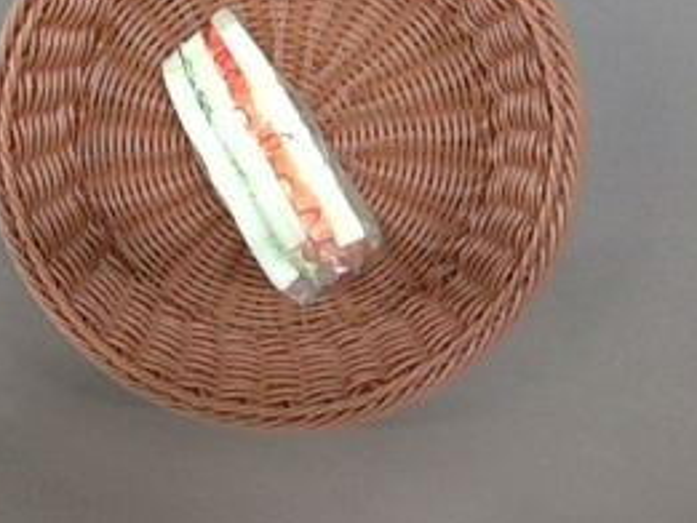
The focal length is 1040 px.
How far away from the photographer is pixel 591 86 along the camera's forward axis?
0.567 metres

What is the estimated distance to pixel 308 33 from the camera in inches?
20.83

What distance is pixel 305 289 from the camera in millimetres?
452

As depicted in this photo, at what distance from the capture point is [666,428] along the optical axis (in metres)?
0.615

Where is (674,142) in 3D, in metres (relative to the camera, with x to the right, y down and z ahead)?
(0.174, -0.064, 0.576)

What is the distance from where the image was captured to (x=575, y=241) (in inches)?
23.06

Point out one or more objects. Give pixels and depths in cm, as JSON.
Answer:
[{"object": "sandwich", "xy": [271, 161], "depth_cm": 46.7}, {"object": "round reddish-brown wicker basket", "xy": [97, 254], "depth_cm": 55.4}]

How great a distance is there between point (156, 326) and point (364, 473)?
155 mm

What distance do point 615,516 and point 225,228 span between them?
0.952 feet

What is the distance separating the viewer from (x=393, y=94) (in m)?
0.539

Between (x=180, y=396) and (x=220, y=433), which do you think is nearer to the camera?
(x=180, y=396)

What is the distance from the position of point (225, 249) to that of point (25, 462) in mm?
182

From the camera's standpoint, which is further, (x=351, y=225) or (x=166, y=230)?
(x=166, y=230)

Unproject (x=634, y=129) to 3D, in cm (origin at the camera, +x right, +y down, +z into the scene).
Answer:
(15.2, -7.1, 57.3)

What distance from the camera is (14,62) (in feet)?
1.614

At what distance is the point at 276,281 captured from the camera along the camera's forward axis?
0.450 m

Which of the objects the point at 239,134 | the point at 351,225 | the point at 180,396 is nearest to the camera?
the point at 351,225

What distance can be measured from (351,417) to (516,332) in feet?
0.377
